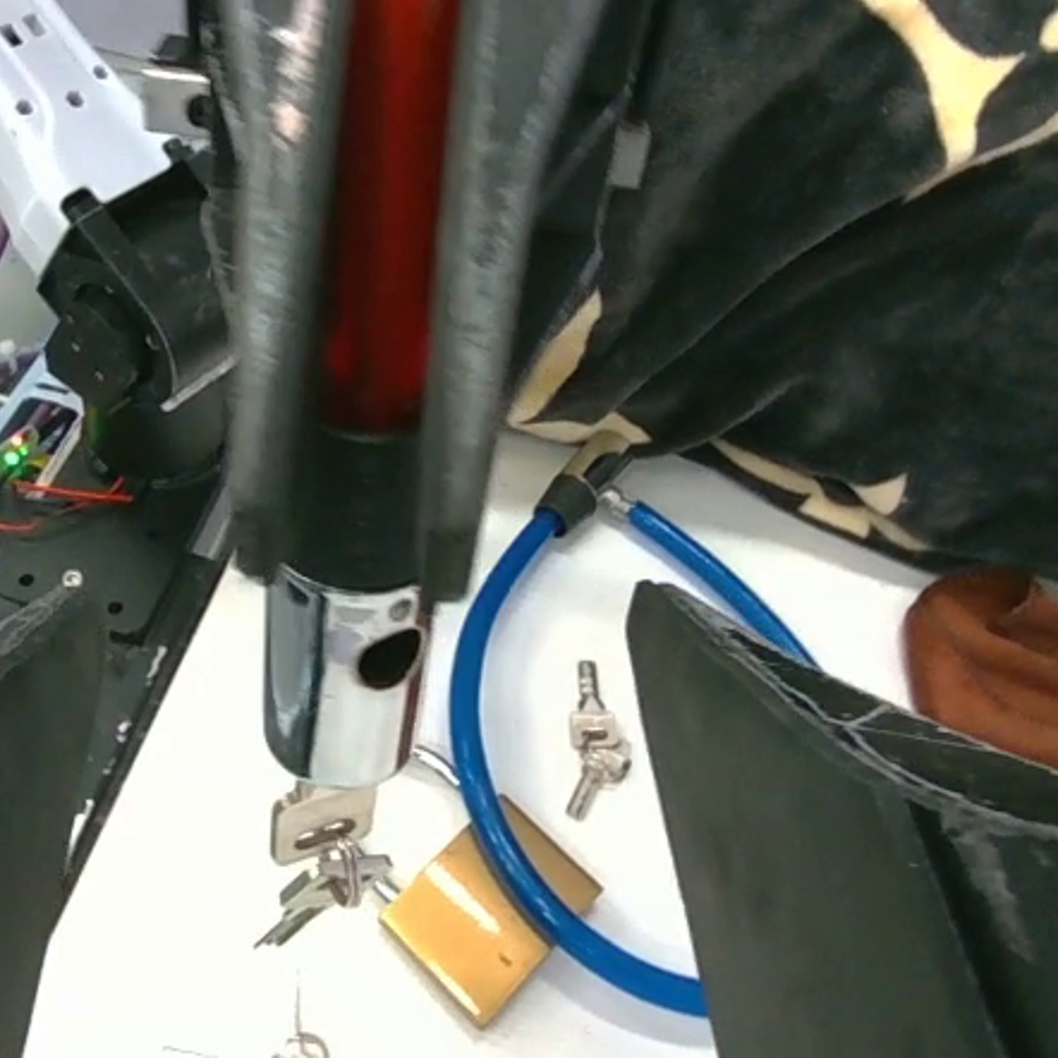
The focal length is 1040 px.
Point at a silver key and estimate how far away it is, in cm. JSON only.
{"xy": [597, 733], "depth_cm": 42.1}
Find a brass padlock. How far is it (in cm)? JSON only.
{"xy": [455, 920], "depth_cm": 35.9}
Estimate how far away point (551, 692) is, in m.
0.435
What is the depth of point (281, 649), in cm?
14.4
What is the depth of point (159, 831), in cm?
38.2
